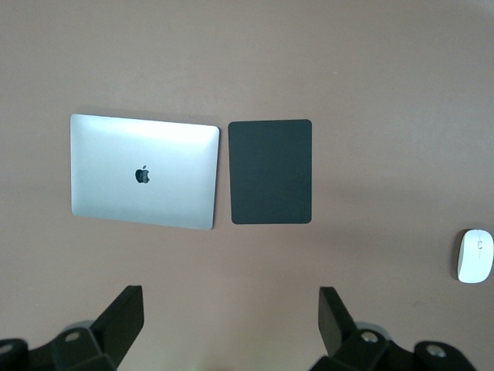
Q1. Numbering the items starting from the image's right edge, which gets number 1, the silver laptop or the mouse? Return JSON.
A1. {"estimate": "the mouse"}

Q2. From the camera's view, does putting your hand on the left side of the silver laptop and pushing move the silver laptop toward the mouse? Return JSON.
A2. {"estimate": "yes"}

Q3. If a banner gradually covered the image from the top down, which of the mouse or the silver laptop would be hidden first? Return JSON.
A3. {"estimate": "the silver laptop"}

Q4. Discarding the one that sits lower in the picture, which of the silver laptop or the mouse is kept? Return JSON.
A4. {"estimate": "the silver laptop"}

